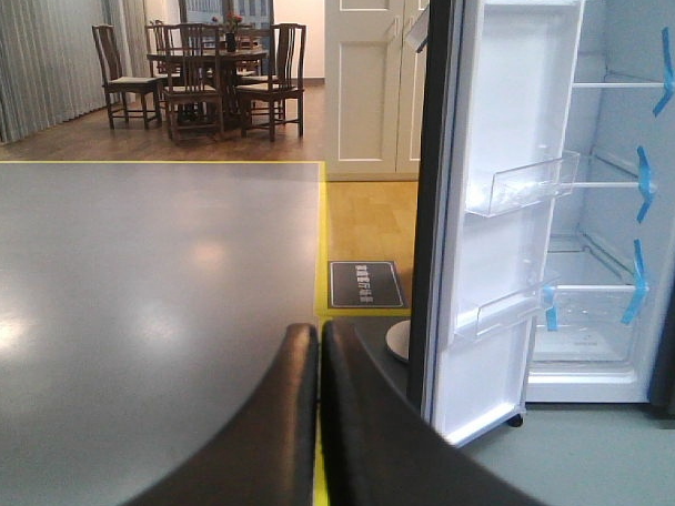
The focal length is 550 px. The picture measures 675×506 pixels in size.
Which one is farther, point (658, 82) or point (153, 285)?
point (153, 285)

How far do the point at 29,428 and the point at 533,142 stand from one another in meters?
1.464

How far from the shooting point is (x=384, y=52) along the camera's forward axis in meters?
3.638

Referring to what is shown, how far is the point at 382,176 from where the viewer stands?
12.983 ft

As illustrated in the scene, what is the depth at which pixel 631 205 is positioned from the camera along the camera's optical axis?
1.566 metres

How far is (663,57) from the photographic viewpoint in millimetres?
1398

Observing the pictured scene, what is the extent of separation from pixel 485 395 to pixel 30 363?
1.406 metres

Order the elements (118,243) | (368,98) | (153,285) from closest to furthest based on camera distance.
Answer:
(153,285) < (118,243) < (368,98)

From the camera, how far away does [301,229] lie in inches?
114.16

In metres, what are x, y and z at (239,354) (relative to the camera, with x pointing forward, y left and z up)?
(1.812, 0.324, -0.334)

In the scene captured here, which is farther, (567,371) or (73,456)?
(567,371)

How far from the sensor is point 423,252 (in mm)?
1105

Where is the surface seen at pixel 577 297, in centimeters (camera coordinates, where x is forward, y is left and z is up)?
(150.6, -64.1, -11.9)

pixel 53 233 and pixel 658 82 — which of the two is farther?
pixel 53 233

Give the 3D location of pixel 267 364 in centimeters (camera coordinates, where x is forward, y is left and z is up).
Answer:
(176.0, 22.5, -35.6)

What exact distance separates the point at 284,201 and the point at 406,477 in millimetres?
3340

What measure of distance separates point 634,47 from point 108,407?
69.97 inches

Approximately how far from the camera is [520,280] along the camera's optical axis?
1283 millimetres

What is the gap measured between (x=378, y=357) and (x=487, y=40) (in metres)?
1.091

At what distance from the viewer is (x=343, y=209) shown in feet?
10.663

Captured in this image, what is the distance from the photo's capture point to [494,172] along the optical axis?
110.7 cm

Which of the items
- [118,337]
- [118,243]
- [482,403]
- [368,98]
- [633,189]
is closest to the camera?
[482,403]

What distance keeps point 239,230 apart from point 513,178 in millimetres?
1982
